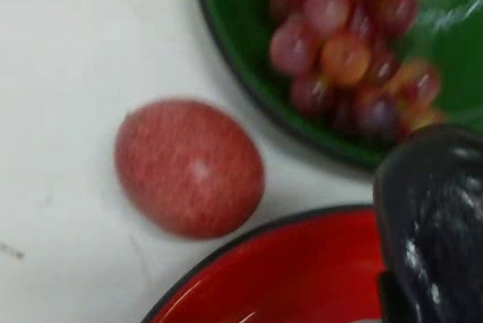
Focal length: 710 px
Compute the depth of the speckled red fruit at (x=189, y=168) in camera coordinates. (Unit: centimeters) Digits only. 28.4
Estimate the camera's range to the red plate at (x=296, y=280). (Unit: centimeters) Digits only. 32.5
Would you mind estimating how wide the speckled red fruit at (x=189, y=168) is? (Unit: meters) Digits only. 0.060
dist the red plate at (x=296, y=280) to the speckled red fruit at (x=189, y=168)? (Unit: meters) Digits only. 0.074
